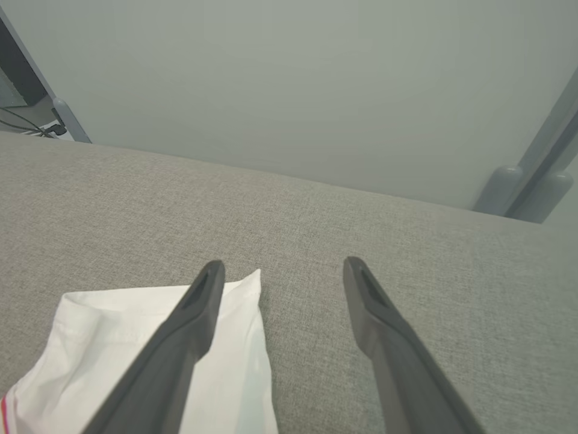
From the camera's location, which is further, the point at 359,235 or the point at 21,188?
the point at 21,188

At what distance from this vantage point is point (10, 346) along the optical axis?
0.16 m

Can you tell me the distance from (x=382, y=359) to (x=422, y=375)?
0.037 ft

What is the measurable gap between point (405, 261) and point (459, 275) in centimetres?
3.2

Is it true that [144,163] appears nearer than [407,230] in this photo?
No

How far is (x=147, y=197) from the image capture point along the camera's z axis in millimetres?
246

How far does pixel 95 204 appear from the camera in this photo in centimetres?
24.0

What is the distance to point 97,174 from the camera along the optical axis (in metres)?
0.27

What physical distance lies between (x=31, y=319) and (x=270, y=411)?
0.15m

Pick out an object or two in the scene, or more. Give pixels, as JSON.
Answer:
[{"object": "white sleeve", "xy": [88, 337]}]

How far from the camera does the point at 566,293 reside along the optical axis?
17.5 cm

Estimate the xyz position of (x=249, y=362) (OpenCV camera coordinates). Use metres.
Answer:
(-0.021, 0.075, 0.147)

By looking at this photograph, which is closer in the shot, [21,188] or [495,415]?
[495,415]

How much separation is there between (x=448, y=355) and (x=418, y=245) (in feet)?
0.24

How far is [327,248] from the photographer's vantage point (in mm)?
201

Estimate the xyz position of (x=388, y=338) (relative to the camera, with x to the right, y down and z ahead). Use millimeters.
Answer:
(25, 31, 74)

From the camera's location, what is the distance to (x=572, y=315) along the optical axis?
164 mm

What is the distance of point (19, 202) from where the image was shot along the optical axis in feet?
0.81
